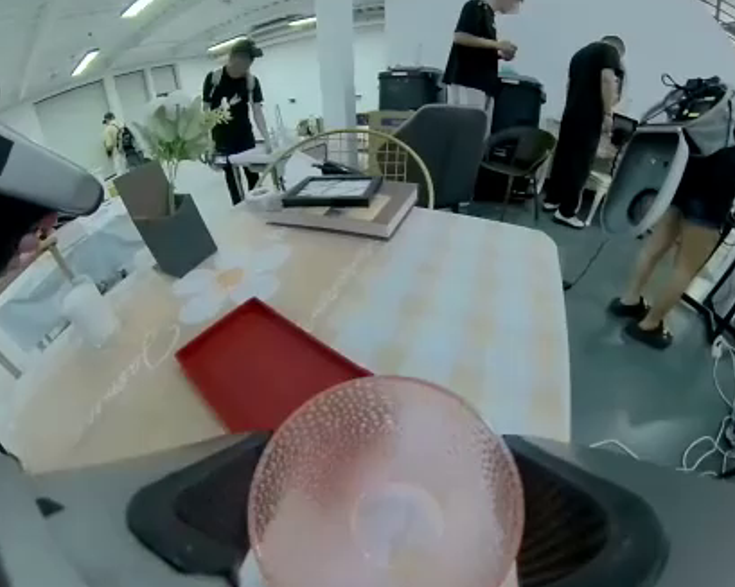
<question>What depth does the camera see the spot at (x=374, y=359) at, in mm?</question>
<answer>237 mm, roughly.</answer>
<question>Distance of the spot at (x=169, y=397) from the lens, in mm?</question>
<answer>Looks like 216 mm.</answer>
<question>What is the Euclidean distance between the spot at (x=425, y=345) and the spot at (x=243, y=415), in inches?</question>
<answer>Around 6.6 in, point to point.</answer>
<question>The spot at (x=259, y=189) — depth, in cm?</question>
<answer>The depth is 54.5 cm.</answer>
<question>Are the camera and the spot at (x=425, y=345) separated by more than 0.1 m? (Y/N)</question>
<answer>Y</answer>
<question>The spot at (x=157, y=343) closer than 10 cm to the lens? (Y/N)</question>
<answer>N</answer>
